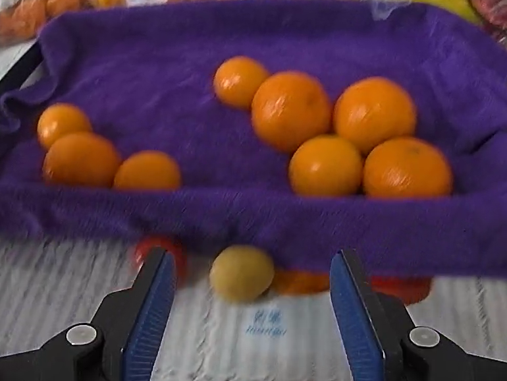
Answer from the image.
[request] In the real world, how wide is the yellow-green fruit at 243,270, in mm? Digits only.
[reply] 27
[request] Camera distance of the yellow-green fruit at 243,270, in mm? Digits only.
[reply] 159
